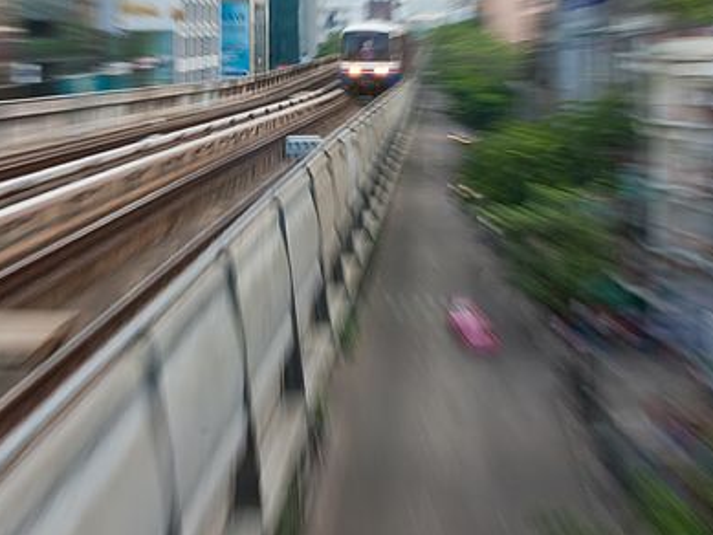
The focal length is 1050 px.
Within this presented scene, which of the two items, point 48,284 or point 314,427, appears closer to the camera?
point 314,427

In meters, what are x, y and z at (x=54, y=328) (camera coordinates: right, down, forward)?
(-2.07, 0.42, 7.12)

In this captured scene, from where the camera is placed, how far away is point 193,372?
3493mm

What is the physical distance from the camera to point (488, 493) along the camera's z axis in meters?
5.76

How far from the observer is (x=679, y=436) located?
20.4 feet

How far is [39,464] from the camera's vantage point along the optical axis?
2.24 m

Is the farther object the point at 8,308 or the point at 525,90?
the point at 525,90

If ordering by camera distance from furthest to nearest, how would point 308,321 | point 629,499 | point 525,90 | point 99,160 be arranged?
point 525,90 > point 99,160 > point 308,321 > point 629,499

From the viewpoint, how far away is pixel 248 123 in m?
24.2

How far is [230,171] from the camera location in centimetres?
1861

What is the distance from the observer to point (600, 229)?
31.2ft

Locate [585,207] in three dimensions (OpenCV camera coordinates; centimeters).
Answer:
(213, -57, 1003)

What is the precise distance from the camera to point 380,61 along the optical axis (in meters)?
44.4

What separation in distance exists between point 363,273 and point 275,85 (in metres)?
46.7

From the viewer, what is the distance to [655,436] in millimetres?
6837

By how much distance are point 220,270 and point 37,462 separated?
191 cm

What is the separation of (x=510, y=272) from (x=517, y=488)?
472 cm

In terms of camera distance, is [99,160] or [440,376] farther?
[99,160]

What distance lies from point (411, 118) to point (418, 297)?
26.2 m

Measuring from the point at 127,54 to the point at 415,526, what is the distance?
180 ft

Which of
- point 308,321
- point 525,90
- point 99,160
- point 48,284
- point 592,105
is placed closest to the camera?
point 308,321

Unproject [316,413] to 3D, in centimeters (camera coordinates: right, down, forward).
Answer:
(-25, 85, 632)

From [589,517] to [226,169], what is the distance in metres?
13.8
